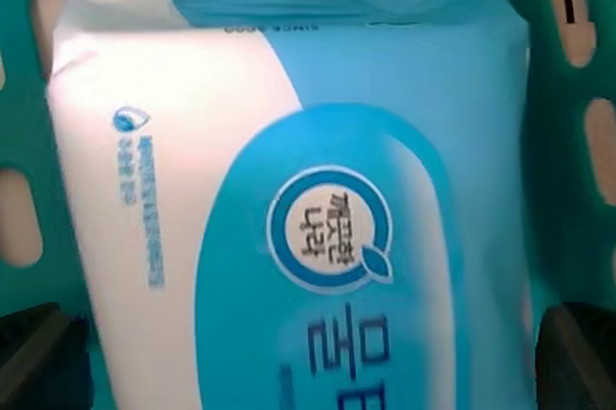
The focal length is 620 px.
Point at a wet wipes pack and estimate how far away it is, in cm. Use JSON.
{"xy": [289, 145], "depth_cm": 10.2}
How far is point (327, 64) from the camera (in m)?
0.104
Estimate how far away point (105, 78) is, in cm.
9.9
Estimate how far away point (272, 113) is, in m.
0.102
